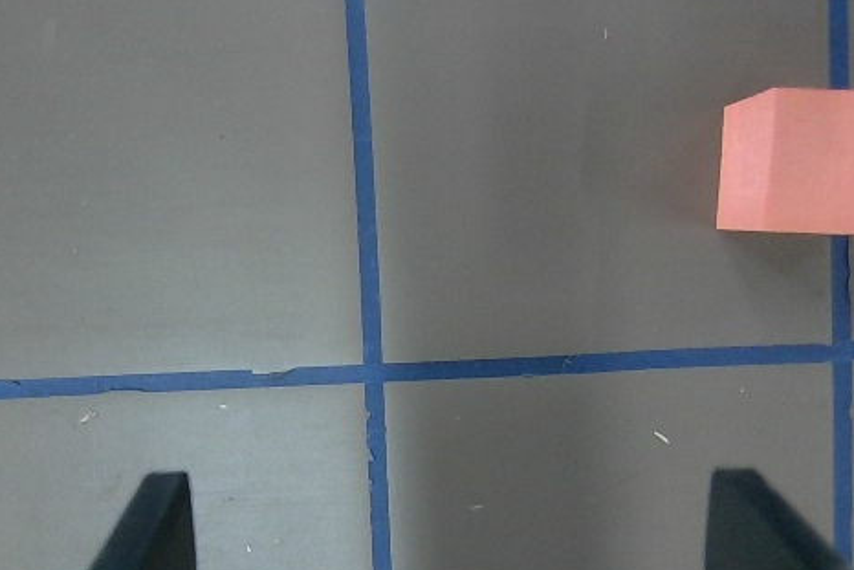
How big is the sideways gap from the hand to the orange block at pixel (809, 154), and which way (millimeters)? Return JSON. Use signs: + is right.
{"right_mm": 168}
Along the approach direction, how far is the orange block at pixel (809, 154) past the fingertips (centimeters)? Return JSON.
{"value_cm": 23}
